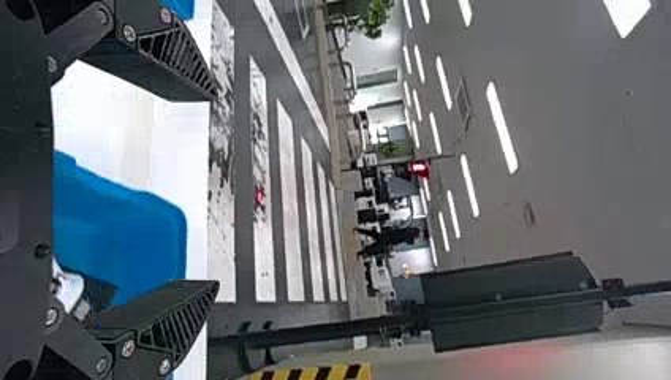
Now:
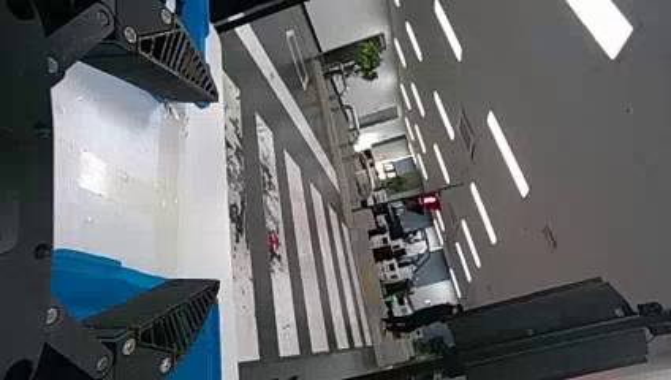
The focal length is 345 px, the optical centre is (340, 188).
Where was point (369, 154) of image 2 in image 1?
[364, 115]
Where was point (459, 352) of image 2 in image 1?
[428, 309]
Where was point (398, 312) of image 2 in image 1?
[375, 273]
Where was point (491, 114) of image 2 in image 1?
[491, 86]
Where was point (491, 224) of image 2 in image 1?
[475, 197]
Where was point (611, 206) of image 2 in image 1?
[594, 189]
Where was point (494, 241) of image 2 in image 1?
[476, 214]
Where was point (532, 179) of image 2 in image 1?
[522, 156]
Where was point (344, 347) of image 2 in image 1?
[319, 299]
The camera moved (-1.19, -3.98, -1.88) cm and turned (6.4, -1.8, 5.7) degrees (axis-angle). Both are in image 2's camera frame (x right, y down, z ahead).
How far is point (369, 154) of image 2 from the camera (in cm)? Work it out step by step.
Same point in image 1: (364, 115)
Lens distortion: small
Without the rotation = (364, 115) rotated by (-6.4, 1.8, -5.7) degrees = (369, 152)
Parallax in y = 152 - 154 = -2 px, too small to triangulate
Depth: about 882.0 cm
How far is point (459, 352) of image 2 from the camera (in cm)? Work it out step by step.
Same point in image 1: (428, 309)
Lens distortion: small
Without the rotation = (428, 309) rotated by (-6.4, 1.8, -5.7) degrees = (458, 345)
Parallax in y = 345 - 352 = -7 px, too small to triangulate
Depth: about 141.3 cm
